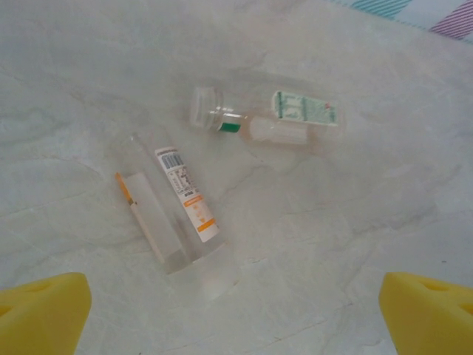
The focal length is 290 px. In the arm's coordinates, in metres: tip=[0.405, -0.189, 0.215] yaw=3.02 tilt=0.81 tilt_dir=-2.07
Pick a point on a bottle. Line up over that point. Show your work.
Bottle: at (176, 221)
Where the gripper would land: (157, 273)
Error right in the picture ≈ 0.013 m
Error up in the picture ≈ 0.047 m
Picture right, in the arm's axes = (cos(yaw), sin(yaw)) = (cos(3.02), sin(3.02)) = (-0.993, 0.121)
Picture up, in the arm's axes = (-sin(yaw), cos(yaw)) = (-0.121, -0.993)
Move = error right × picture right + error up × picture up = 0.013 × (-0.993, 0.121) + 0.047 × (-0.121, -0.993) = (-0.019, -0.045) m
New position = tip + move = (0.405, -0.189) + (-0.019, -0.045) = (0.386, -0.234) m
Distance to move = √((-0.019)² + (-0.045)²) = 0.049 m
Lined up already (within 0.02 m)? 0.049 ≥ 0.02, so no
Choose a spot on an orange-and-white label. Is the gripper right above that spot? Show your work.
Orange-and-white label: at (194, 205)
Where the gripper would land: (157, 273)
Error right in the picture ≈ 0.019 m
Error up in the picture ≈ 0.054 m
Picture right, in the arm's axes = (cos(yaw), sin(yaw)) = (cos(3.02), sin(3.02)) = (-0.993, 0.121)
Picture up, in the arm's axes = (-sin(yaw), cos(yaw)) = (-0.121, -0.993)
Move = error right × picture right + error up × picture up = 0.019 × (-0.993, 0.121) + 0.054 × (-0.121, -0.993) = (-0.025, -0.051) m
New position = tip + move = (0.405, -0.189) + (-0.025, -0.051) = (0.380, -0.240) m
Distance to move = √((-0.025)² + (-0.051)²) = 0.057 m
Lined up (within 0.02 m)? 0.057 ≥ 0.02, so no
